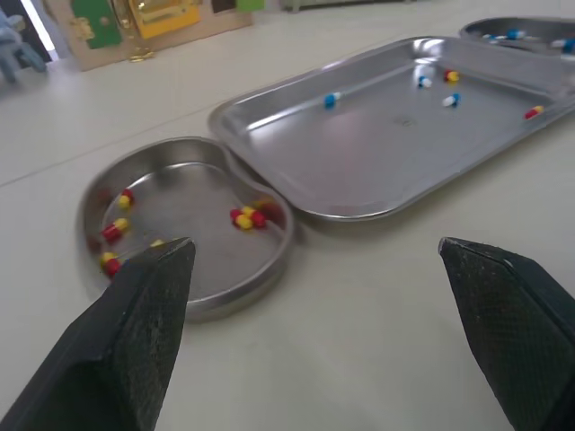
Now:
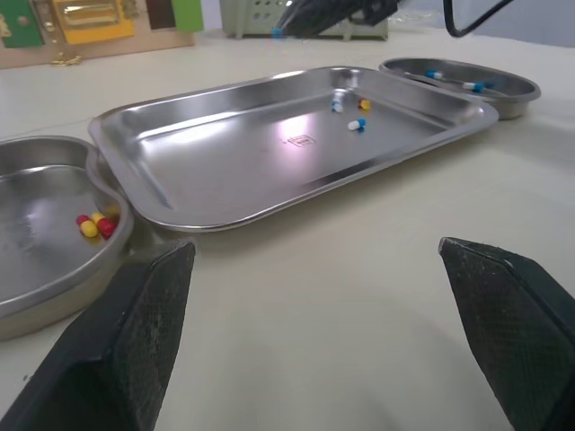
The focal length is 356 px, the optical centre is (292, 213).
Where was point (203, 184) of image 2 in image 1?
[325, 172]
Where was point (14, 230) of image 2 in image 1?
[179, 225]
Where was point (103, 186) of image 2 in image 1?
[254, 182]
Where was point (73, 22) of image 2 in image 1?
[146, 17]
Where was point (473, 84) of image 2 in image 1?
[563, 42]
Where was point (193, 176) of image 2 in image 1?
[312, 164]
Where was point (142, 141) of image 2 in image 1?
[252, 132]
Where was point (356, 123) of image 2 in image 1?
[451, 98]
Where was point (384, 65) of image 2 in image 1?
[465, 30]
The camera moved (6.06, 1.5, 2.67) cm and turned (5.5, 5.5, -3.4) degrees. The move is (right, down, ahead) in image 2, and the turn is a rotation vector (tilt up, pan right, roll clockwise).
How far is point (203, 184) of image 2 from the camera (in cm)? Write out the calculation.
In image 1: (325, 172)
Lens distortion: small
With the camera's turn undone = (325, 172) rotated by (-5.5, -5.5, 3.4) degrees = (292, 207)
Parallax in x = 292 - 203 = 89 px
Pixels from centre = 292 - 292 = 0 px
Depth = (focal length * move right - pixels from centre * move ahead) / parallax = (356 * 6.06 - 0 * 2.67) / 89 = (2157.36 - 0) / 89 = 2157.36 / 89 = 24.2 cm
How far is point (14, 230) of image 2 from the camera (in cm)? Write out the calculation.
In image 1: (179, 225)
Lens distortion: too large to triangulate
Depth by eye: about 19.9 cm
